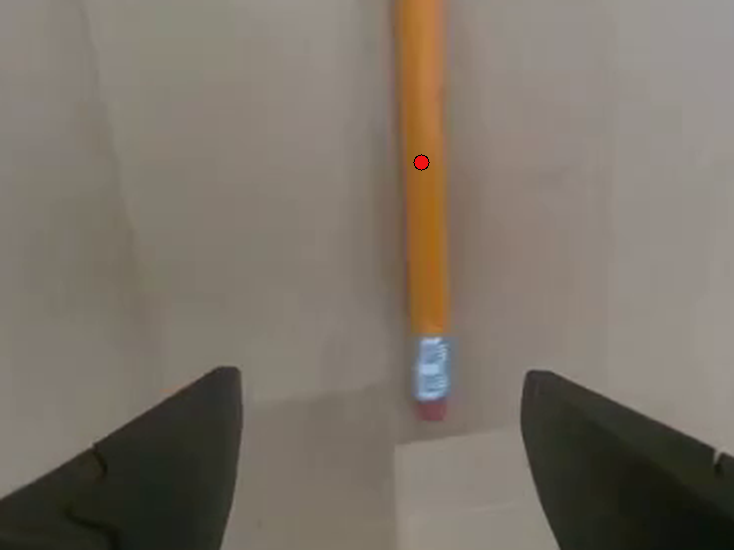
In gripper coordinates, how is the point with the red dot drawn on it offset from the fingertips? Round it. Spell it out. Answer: Right one centimetre, up four centimetres, forward two centimetres
